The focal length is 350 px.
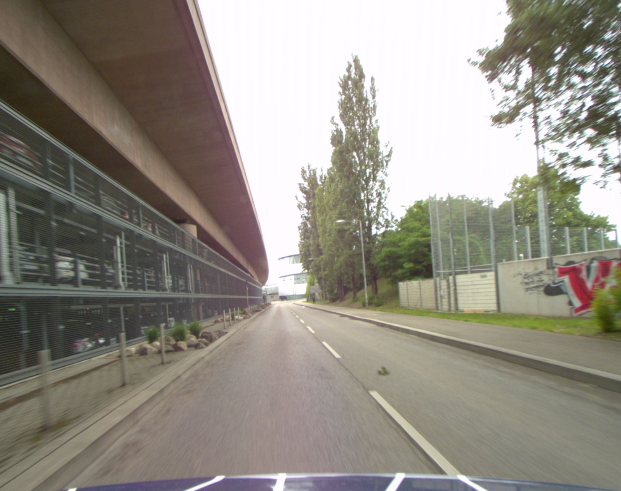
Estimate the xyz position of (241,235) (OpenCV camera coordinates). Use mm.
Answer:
(-9339, -1239, 46604)

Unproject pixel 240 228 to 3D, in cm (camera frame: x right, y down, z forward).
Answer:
(-870, -194, 4249)

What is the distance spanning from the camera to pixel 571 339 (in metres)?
9.86

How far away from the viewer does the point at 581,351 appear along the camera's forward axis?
7.98 metres

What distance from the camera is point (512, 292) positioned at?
17737 mm

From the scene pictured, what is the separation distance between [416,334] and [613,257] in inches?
340

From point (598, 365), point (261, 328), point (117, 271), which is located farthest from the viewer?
point (261, 328)

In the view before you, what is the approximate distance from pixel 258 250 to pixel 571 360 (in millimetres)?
57794

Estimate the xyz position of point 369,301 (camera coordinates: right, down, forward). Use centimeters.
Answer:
(603, 589, 3684)

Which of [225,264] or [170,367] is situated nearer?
[170,367]

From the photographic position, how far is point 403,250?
32.0 meters

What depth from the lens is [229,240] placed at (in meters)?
44.2

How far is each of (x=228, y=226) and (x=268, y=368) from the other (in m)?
33.9

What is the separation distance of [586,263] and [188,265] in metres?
19.5

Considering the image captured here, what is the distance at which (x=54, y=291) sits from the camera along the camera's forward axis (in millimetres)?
8101

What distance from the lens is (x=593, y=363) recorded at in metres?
6.73

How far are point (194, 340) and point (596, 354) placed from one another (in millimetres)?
10894

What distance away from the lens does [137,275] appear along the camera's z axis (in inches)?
517

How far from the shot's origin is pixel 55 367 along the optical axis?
7.67m

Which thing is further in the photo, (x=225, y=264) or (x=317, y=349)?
(x=225, y=264)

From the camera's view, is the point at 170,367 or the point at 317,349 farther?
the point at 317,349

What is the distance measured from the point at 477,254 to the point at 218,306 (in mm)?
24362

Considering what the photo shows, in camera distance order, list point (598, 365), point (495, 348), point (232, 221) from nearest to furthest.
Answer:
point (598, 365)
point (495, 348)
point (232, 221)
